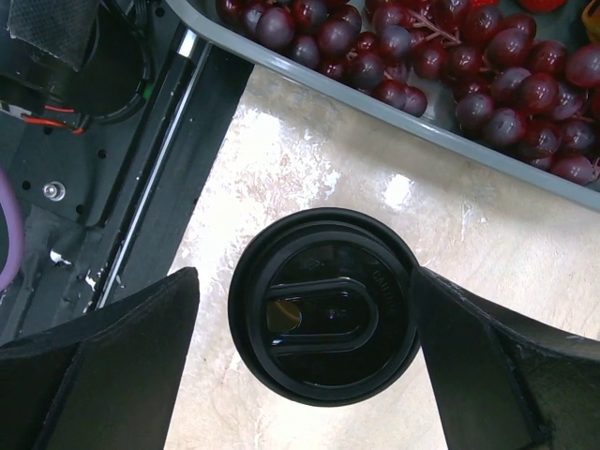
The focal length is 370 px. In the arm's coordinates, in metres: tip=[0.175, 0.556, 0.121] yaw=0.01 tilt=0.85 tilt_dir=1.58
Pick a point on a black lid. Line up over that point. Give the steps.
Black lid: at (322, 323)
Spot straight below the gripper: (304, 273)
Gap right in the picture ~ 0.008 m
Gap up in the picture ~ -0.022 m
Picture right, in the arm's axes = (cos(yaw), sin(yaw)) = (cos(0.01), sin(0.01)) = (1.000, 0.010)
Picture up, in the arm's axes = (-sin(yaw), cos(yaw)) = (-0.010, 1.000)
Move = gap right * picture right + gap up * picture up = 0.008 * (1.000, 0.010) + (-0.022) * (-0.010, 1.000) = (0.008, -0.022) m
New position = tip + move = (0.175, 0.556) + (0.008, -0.022) = (0.183, 0.534) m
Distance to move = sqrt(0.008**2 + (-0.022)**2) = 0.023 m
Lined up already (within 0.02 m)? 0.023 >= 0.02, so no
